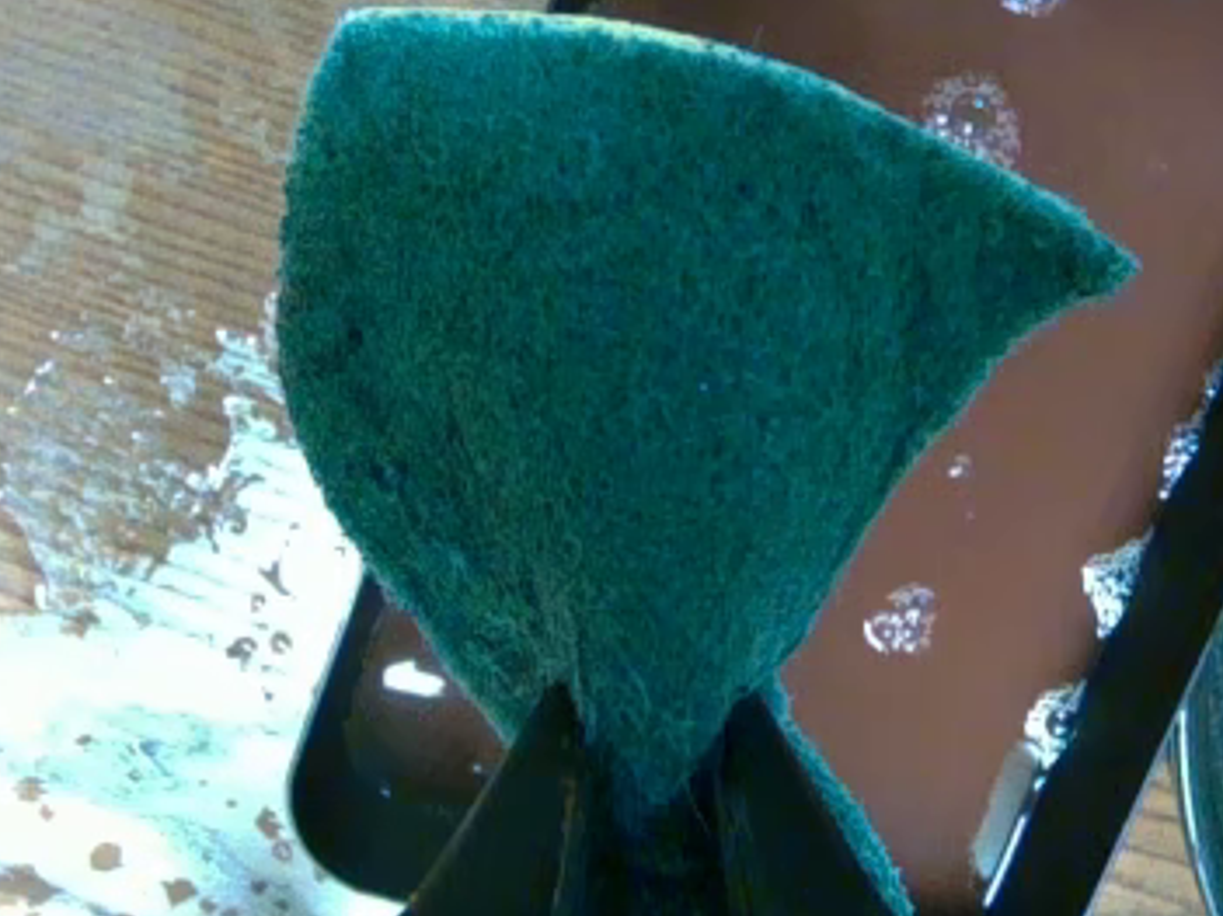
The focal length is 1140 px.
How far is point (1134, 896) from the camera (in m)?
0.312
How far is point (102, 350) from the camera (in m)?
0.269
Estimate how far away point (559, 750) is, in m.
0.078
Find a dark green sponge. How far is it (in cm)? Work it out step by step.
Position in the image: (667, 287)
Edge pixels: (321, 64), (862, 534)
Size in pixels = sqrt((862 - 321)^2 + (534 - 64)^2) = 717 px
True size ≈ 6.0 cm
Distance = focal length * true size / size in pixels = 1140 * 6.0 / 717 = 9.5 cm
